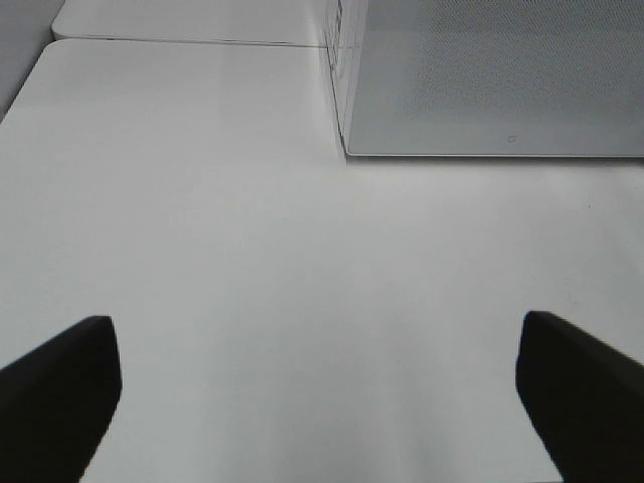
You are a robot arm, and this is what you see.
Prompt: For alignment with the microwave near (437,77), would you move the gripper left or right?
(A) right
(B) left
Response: A

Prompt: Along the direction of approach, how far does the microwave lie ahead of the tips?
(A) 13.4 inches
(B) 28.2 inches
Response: A

